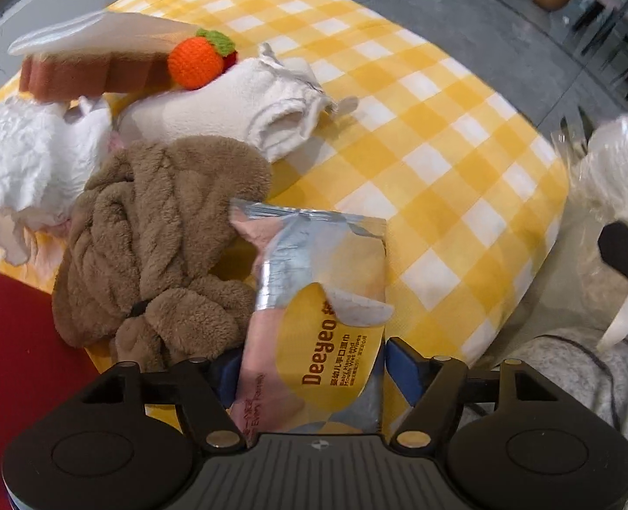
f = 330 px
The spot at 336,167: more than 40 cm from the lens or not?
No
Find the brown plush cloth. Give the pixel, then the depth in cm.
157,238, 12.6 cm
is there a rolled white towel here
Yes
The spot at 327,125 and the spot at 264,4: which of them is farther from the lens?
The spot at 264,4
